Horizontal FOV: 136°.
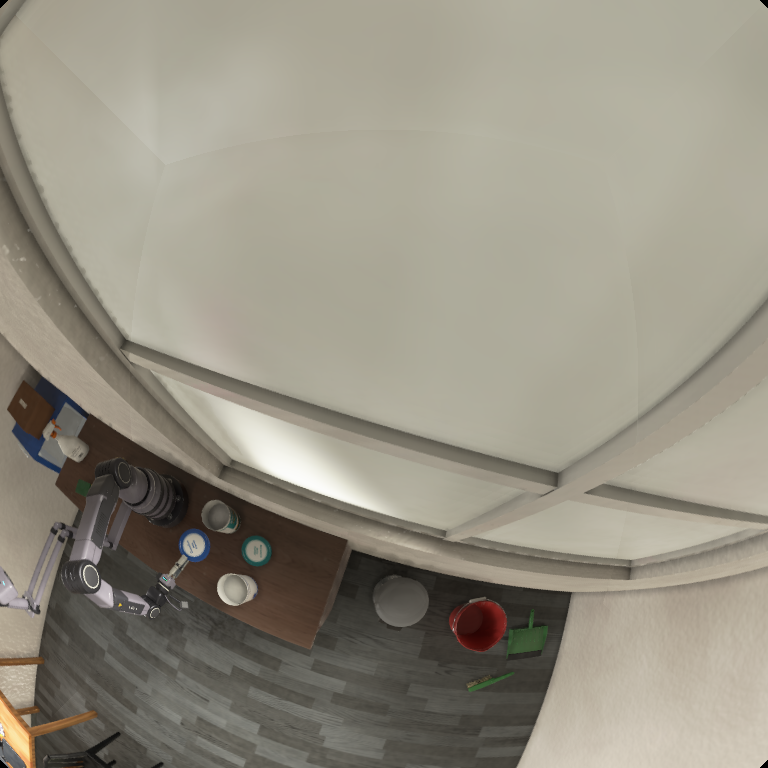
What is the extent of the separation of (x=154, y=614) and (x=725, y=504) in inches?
50.45

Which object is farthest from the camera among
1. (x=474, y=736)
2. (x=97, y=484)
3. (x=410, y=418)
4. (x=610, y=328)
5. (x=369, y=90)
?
(x=474, y=736)

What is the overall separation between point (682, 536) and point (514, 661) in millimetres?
1652

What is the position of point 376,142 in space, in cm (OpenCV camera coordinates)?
(-0.3, -9.5, 10.3)

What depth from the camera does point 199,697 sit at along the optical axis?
40.87 inches

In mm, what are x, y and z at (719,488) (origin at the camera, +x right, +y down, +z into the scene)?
(402, 125, 222)

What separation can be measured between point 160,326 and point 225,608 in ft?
3.388

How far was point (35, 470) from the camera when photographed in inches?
44.76

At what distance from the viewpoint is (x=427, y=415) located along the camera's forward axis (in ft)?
0.877

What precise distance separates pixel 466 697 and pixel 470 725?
0.225 metres

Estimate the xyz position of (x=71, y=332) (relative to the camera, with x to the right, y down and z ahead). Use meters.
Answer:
(-0.391, -0.064, 0.267)

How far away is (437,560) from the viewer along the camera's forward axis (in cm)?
84.5

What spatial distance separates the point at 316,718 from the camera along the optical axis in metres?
1.088

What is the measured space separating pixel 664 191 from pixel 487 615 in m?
2.001

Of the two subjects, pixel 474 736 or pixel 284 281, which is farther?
pixel 474 736

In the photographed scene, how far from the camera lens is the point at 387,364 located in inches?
8.84

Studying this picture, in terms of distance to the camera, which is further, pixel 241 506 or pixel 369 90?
pixel 241 506

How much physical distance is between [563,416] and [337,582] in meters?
1.427

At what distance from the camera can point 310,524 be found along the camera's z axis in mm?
945

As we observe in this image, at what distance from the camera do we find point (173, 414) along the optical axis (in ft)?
1.654

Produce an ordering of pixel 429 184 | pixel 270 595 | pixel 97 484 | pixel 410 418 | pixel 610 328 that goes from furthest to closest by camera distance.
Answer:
1. pixel 270 595
2. pixel 97 484
3. pixel 410 418
4. pixel 610 328
5. pixel 429 184

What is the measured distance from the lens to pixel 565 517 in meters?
0.409

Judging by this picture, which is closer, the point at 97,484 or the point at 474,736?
the point at 97,484
